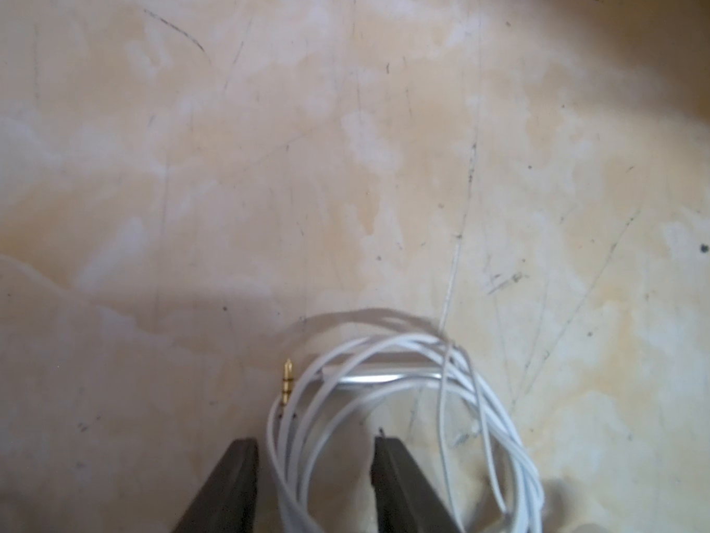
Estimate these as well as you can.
What's the depth to the point at (248, 98) in inches? Reply in plain English.
That's 4 inches.
Is the point at (285, 263) less than 9 inches away from where the picture was taken? Write 1 for yes and 0 for no.
1
Please estimate how far the point at (511, 209) lies from the point at (419, 527). [inches] Reply in plain English.
About 4 inches.
Along the viewing direction, how far away is the point at (511, 209) in inches? Reply in plain English.
Looks like 5 inches.
Say which is more distant from the camera: the point at (419, 527) or the point at (457, 439). Reply in plain English.
the point at (457, 439)
